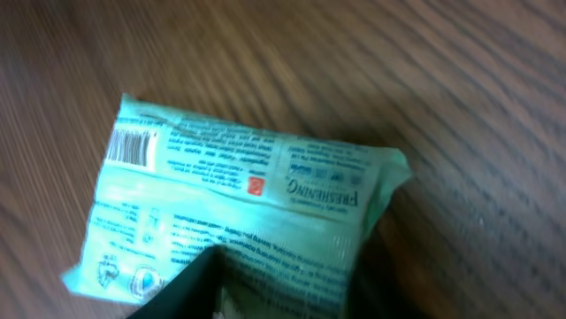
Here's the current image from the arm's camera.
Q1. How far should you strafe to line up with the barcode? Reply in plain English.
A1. Roughly 56 mm left for the barcode.

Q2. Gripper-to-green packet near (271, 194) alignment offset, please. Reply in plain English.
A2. You'd go 2 mm left and 26 mm up.

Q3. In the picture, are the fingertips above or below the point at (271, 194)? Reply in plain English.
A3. The fingertips appear below the point at (271, 194) in the picture.

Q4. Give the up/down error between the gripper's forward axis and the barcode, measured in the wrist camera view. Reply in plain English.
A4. 31 mm up.

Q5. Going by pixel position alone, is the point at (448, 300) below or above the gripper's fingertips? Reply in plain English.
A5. In the photo, the point at (448, 300) is below the gripper's fingertips.

